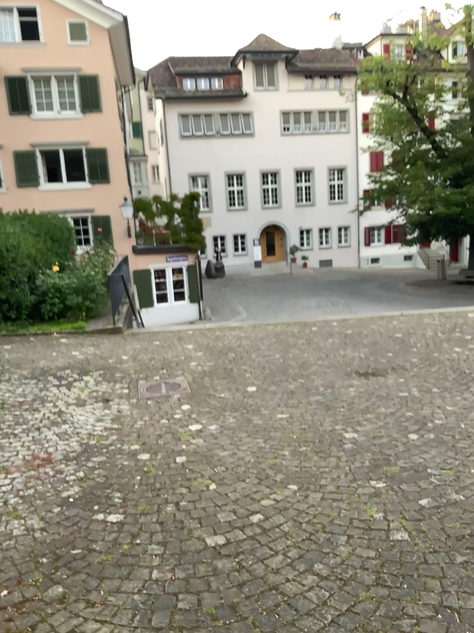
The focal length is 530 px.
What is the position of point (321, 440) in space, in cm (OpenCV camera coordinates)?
(65, 99, 418)

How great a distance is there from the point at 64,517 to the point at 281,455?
61.7 inches

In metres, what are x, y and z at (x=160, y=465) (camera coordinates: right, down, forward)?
(-0.57, 1.10, 3.90)

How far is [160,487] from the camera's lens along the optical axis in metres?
3.52

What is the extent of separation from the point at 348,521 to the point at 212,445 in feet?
5.04

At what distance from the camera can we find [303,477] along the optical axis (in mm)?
3523

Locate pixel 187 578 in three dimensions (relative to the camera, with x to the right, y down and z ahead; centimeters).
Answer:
(-24, 125, 252)

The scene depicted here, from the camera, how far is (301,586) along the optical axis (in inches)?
95.4

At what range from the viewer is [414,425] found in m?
4.35

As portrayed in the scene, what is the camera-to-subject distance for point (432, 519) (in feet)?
9.51

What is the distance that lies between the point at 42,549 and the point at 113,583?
21.9 inches

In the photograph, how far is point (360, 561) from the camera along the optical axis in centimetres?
256

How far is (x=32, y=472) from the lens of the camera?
3826 mm

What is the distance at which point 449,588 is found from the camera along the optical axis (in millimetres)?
2324

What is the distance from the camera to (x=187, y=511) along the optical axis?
10.4 ft
